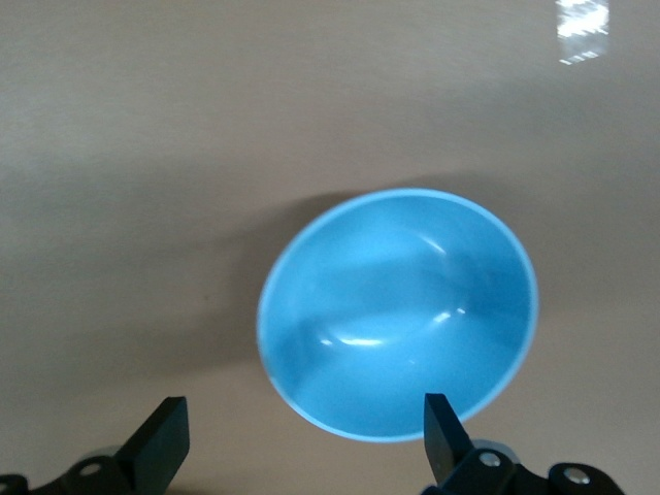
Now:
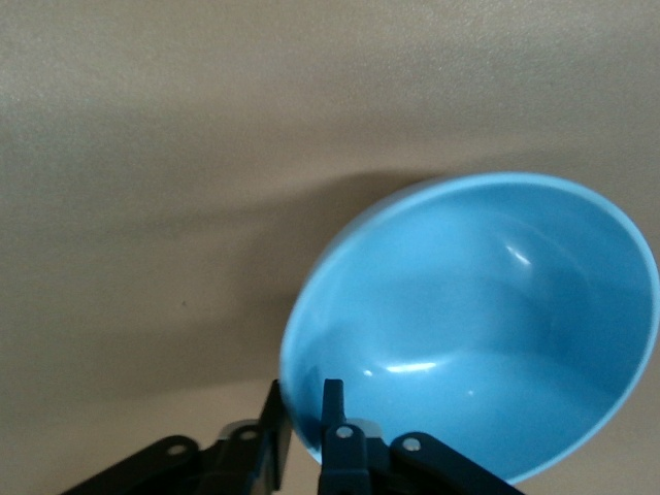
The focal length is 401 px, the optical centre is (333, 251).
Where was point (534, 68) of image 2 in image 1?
[456, 111]
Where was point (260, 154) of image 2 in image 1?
[260, 181]
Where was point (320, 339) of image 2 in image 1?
[308, 316]
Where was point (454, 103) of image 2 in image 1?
[398, 139]
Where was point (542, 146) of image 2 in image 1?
[470, 166]
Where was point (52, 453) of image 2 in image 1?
[107, 419]
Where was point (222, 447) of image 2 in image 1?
on the gripper
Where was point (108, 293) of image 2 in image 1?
[151, 288]
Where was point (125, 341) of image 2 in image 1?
[163, 326]
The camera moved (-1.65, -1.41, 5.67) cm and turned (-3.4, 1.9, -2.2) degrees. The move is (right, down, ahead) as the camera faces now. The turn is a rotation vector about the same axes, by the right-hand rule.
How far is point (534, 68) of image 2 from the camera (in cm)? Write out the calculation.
Same point in image 1: (456, 111)
Lens distortion: small
Corrected for the turn = (456, 111) rotated by (3.4, -1.9, 2.2) degrees = (450, 90)
Shift in x = 450 - 534 = -84 px
Pixels from centre = 450 - 333 = 117 px
Depth = (focal length * move right - pixels from centre * move ahead) / shift = (401 * (-1.65) - 117 * 5.67) / (-84) = (-661.65 - 663.39) / (-84) = -1325.04 / (-84) = 15.8 cm
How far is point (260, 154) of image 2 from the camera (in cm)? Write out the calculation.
Same point in image 1: (260, 181)
Lens distortion: small
Corrected for the turn = (260, 181) rotated by (3.4, -1.9, 2.2) degrees = (248, 153)
Shift in x = 248 - 260 = -12 px
Pixels from centre = 248 - 333 = -85 px
Depth = (focal length * move right - pixels from centre * move ahead) / shift = (401 * (-1.65) - (-85) * 5.67) / (-12) = (-661.65 - (-481.95)) / (-12) = -179.7 / (-12) = 15.0 cm
